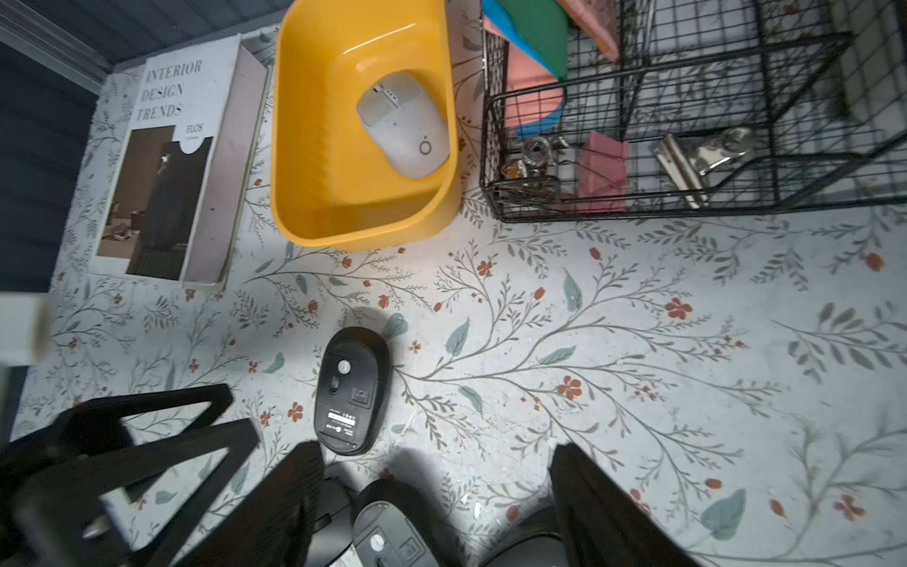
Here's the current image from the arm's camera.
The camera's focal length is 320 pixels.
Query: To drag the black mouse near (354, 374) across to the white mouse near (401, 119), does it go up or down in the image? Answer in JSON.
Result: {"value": "up"}
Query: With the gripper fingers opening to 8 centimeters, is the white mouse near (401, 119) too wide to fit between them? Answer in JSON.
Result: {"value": false}
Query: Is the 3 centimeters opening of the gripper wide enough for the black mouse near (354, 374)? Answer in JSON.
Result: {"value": false}
